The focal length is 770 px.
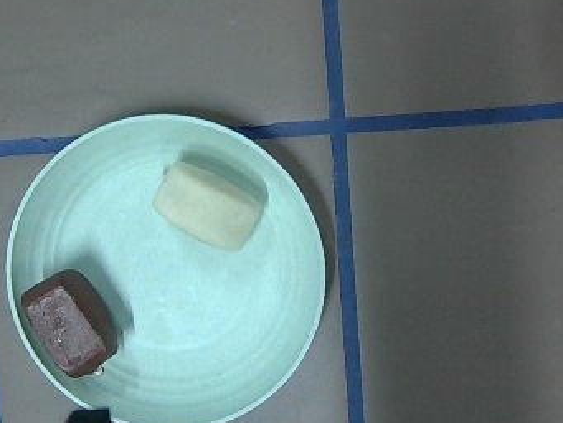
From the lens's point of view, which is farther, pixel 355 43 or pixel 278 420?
pixel 278 420

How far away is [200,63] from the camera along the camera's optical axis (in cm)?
48.7

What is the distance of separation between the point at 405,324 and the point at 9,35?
31.9cm

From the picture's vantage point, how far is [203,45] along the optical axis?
485 mm

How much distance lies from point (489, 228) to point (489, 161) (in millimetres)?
43

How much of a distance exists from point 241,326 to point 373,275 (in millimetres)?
92

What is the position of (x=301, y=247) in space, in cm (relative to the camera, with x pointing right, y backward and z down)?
(1.2, -48.3, 2.2)

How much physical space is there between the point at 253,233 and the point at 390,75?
0.13m

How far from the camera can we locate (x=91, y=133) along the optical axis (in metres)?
0.47

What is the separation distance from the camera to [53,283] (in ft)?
1.54

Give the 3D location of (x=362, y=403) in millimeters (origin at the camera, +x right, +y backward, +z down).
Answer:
(53, -512, 125)

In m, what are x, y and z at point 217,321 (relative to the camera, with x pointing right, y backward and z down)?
(-0.042, -0.507, 0.071)

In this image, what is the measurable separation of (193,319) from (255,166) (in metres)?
0.11

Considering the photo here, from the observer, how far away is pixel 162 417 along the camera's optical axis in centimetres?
50.0

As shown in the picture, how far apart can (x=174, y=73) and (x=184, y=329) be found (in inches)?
6.58

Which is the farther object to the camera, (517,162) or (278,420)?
(278,420)

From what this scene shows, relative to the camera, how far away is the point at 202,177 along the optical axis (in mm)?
479

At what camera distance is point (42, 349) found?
495mm

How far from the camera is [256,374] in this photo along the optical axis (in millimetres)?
500

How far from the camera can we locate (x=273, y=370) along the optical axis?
49.3 cm
